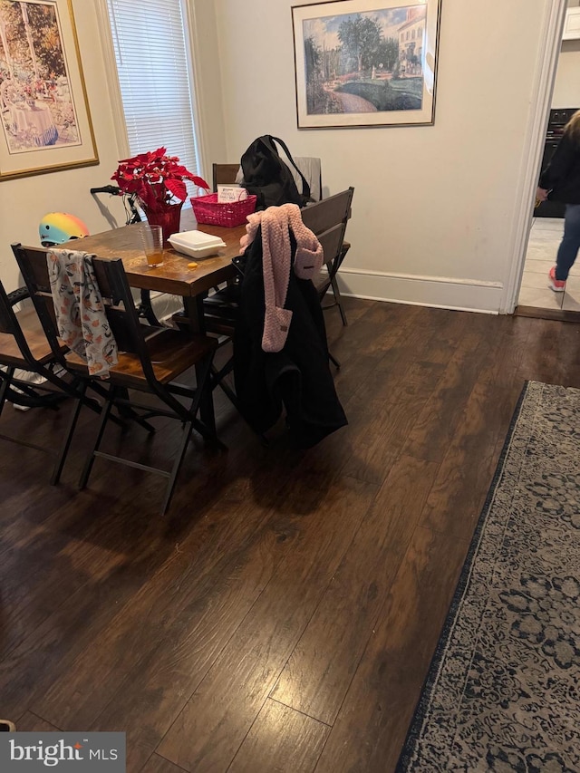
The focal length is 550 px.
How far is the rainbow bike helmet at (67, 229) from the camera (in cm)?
275.6
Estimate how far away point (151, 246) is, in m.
2.121
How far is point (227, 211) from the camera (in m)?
2.502
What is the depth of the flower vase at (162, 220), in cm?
228.5
